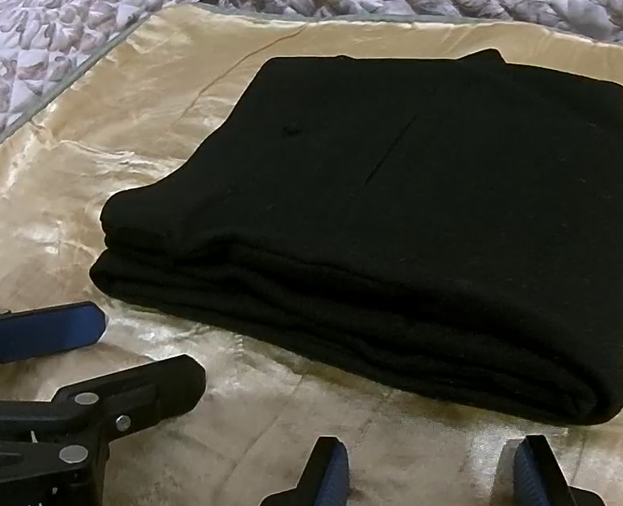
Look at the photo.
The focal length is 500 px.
Question: what depth is the spot at [255, 38] at
In millimeters, please.
Answer: It's roughly 427 mm from the lens.

Question: Guess how far the spot at [455, 340] is from the lens. In millimeters, please.
Answer: 120 mm, roughly.

Question: i need the depth for the spot at [592, 345]
In millimeters, please.
Answer: Its depth is about 104 mm.

Question: How far from the camera would you say the spot at [480, 34] is? In millimeters, please.
Answer: Around 343 mm.

Question: i need the depth for the spot at [84, 134]
In millimeters, please.
Answer: About 351 mm.

